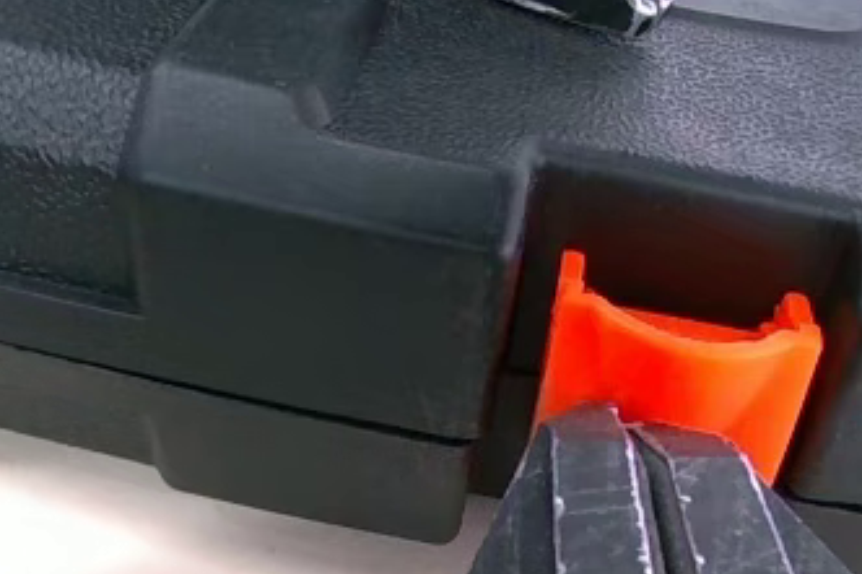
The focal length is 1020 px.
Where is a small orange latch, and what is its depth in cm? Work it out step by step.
Position in the image: (686, 354)
Edges: (549, 340), (809, 392)
Apparent size = √((809 − 549)² + (392 − 340)²) = 265 px
Actual size ≈ 2.7 cm
Distance from the camera = focal length × actual size / apparent size = 1020 × 2.7 / 265 = 10.4 cm
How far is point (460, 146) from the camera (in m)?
0.102
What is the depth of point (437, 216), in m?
0.100
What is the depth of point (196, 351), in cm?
11.4
